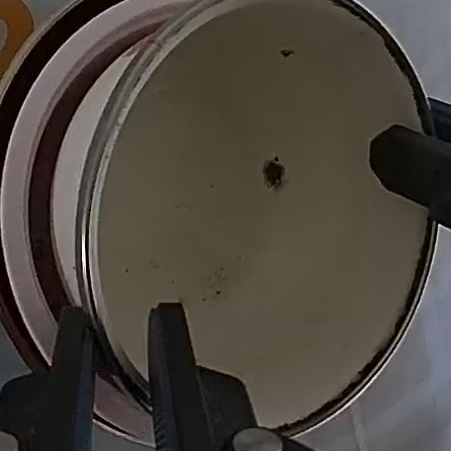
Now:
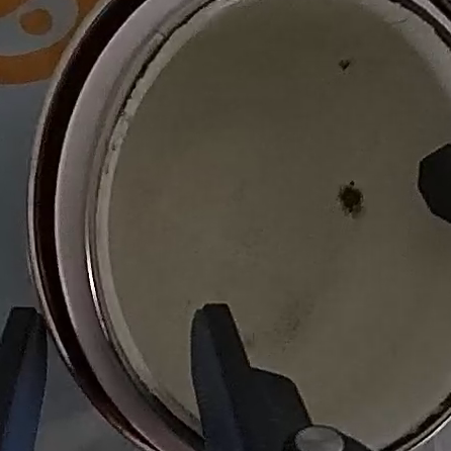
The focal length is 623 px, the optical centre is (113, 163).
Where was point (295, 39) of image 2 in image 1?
[198, 63]
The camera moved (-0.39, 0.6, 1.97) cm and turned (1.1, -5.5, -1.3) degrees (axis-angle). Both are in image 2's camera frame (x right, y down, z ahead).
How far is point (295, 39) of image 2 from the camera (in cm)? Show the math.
In image 1: (198, 63)
Lens distortion: too large to triangulate
Depth by eye ≈ 13.4 cm
